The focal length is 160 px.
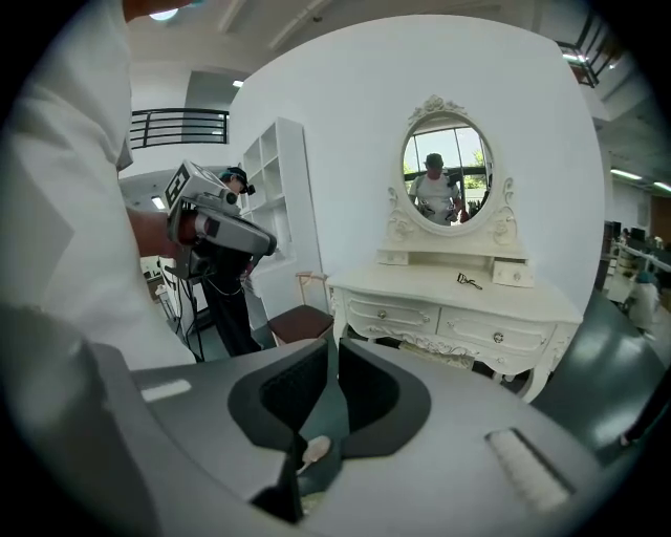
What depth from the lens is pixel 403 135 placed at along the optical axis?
2.108 feet

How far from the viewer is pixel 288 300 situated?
113.7 centimetres

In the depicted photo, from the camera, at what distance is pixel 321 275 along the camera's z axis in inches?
41.46

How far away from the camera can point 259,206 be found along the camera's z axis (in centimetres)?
126.7

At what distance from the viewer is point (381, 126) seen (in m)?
0.708

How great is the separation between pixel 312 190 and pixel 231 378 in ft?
4.277

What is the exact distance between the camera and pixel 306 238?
121.3 centimetres

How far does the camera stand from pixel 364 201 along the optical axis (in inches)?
37.28

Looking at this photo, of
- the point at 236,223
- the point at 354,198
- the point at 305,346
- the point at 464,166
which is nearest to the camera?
the point at 305,346

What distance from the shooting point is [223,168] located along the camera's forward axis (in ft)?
6.518

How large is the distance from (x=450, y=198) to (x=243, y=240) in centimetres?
89.4

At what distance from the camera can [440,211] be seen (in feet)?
2.322

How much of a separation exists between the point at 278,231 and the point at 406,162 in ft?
4.215

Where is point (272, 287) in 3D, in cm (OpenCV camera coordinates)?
(-44.3, 14.5, 102.7)

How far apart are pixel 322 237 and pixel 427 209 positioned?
2.617 ft

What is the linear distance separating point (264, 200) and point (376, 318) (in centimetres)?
135.9

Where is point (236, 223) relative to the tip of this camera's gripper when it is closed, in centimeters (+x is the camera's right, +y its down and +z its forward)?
(-10.4, -10.0, 4.8)

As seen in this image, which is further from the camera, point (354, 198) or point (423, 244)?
point (354, 198)

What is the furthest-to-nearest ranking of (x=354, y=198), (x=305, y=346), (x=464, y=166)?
1. (x=354, y=198)
2. (x=464, y=166)
3. (x=305, y=346)

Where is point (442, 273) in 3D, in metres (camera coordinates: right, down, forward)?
(0.459, 0.029, 0.614)

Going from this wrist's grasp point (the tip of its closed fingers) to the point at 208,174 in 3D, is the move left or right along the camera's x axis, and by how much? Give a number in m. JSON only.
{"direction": "left", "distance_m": 0.198}

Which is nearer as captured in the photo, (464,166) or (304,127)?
(464,166)

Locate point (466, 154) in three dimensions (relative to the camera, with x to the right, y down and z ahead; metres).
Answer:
(0.620, -0.539, 0.541)

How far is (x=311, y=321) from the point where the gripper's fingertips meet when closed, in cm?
94.9

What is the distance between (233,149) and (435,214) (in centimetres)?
287.7

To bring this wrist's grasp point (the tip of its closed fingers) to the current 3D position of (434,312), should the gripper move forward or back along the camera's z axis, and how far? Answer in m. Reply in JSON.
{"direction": "forward", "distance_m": 0.363}

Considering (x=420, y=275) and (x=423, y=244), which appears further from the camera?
(x=423, y=244)
